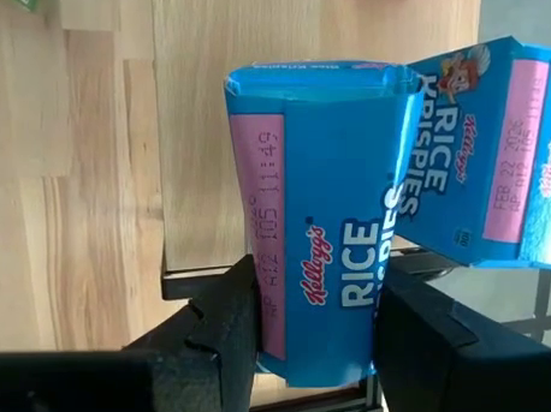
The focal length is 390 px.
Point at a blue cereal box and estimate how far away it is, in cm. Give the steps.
Position in the image: (492, 197)
Edges: (467, 264), (519, 42)
Size in pixels = √((519 − 467)² + (264 − 42)²) = 228 px
True size ≈ 6.8 cm
Depth = focal length × true size ÷ size in pixels = 390 × 6.8 ÷ 228 = 11.6 cm
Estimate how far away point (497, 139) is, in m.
0.116
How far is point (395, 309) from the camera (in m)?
0.077
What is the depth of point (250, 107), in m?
0.075
